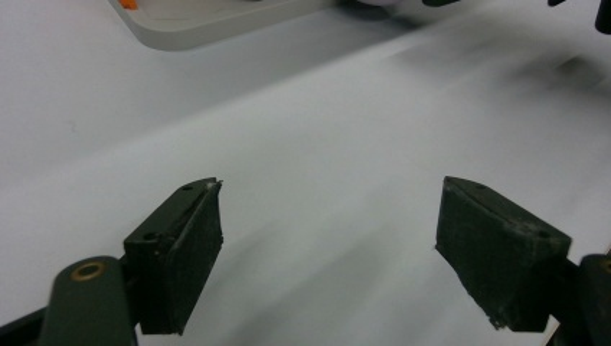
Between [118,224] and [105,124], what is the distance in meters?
0.053

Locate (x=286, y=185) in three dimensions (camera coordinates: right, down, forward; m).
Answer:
(-0.009, 0.005, 0.137)

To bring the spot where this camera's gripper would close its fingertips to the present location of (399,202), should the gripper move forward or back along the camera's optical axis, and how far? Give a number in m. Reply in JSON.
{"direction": "forward", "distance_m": 0.026}

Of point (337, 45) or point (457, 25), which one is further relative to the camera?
point (457, 25)

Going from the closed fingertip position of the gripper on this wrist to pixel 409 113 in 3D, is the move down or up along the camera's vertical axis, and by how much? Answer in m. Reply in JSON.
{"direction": "up", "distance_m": 0.041}

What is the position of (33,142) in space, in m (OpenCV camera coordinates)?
(-0.116, -0.013, 0.132)

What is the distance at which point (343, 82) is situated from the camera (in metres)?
0.181

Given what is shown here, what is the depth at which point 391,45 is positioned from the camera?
21.0 cm

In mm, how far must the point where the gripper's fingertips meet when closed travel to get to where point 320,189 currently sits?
24

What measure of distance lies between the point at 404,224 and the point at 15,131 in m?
0.172

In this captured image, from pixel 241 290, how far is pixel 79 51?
15.7 cm

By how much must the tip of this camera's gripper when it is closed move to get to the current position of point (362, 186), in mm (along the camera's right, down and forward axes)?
(16, -1, 28)

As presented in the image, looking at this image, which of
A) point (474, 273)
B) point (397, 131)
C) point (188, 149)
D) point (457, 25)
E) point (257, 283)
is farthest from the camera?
point (457, 25)

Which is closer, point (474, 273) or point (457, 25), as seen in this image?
point (474, 273)

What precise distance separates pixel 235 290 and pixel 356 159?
8.0cm

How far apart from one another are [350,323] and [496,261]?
57 millimetres

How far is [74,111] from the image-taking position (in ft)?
0.473

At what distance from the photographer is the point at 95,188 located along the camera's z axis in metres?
0.124

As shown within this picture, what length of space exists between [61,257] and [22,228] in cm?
2.0

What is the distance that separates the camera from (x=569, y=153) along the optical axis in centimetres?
17.3

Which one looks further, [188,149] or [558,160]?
[558,160]

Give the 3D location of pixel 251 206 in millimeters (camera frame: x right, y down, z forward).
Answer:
(-22, 14, 128)

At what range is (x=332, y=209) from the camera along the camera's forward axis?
133mm

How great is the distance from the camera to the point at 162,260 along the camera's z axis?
6.0cm

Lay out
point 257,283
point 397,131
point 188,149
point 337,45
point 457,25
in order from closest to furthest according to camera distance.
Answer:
point 257,283, point 188,149, point 397,131, point 337,45, point 457,25

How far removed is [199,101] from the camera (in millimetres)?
158

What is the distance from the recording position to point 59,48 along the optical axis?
0.167 meters
